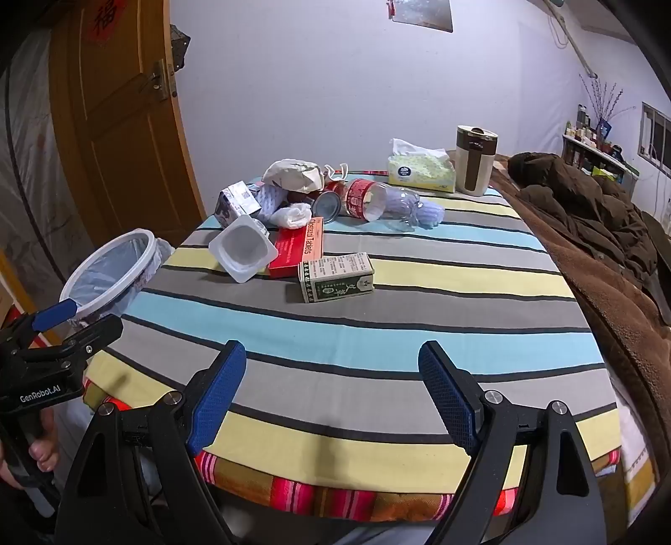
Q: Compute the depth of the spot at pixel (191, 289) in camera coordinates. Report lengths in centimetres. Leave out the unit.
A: 28.0
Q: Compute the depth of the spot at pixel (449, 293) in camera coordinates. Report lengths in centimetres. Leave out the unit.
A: 25.0
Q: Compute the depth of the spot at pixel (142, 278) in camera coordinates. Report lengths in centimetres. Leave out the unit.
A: 32.9
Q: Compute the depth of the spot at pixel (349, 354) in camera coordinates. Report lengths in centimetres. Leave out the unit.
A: 20.5
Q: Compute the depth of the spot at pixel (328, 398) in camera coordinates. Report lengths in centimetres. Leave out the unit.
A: 17.6
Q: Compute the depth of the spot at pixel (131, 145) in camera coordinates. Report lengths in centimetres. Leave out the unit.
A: 77.5
